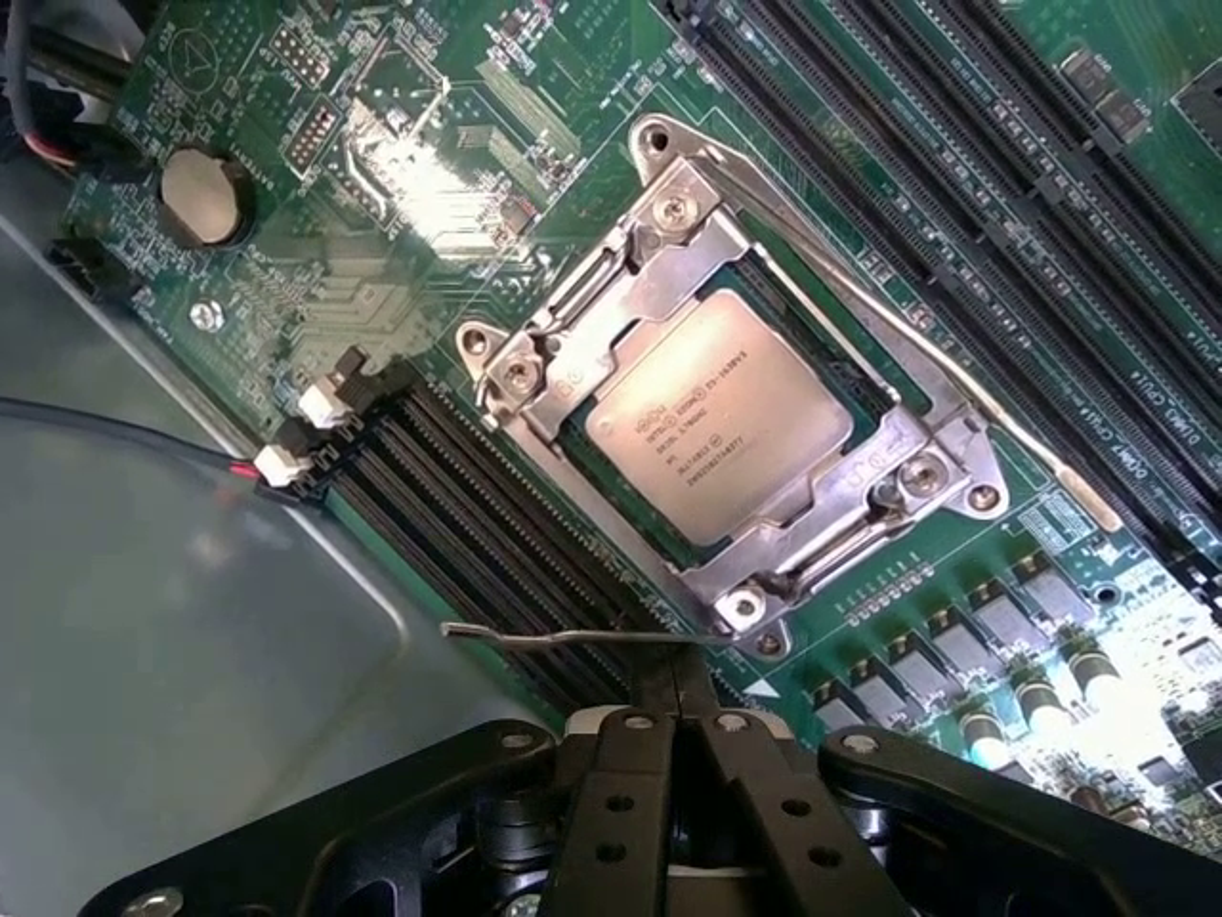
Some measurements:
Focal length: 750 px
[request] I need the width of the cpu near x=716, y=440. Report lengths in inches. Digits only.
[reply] 1.7
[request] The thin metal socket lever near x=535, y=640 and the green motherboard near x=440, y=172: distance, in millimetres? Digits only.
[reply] 110
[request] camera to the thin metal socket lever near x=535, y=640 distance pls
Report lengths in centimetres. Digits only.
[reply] 18.6
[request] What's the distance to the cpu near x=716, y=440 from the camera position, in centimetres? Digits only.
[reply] 15.2
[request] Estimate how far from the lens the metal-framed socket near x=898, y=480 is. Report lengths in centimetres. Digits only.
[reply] 14.8
